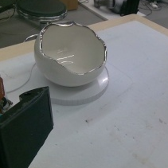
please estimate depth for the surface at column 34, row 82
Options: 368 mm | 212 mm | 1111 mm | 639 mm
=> 368 mm
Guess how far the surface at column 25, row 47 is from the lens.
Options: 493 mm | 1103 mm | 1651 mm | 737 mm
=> 493 mm
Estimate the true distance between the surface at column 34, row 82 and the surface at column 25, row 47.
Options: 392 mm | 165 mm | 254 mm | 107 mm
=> 165 mm
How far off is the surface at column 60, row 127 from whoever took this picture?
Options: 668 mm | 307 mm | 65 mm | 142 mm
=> 307 mm
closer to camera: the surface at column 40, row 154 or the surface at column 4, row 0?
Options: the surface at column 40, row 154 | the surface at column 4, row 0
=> the surface at column 40, row 154
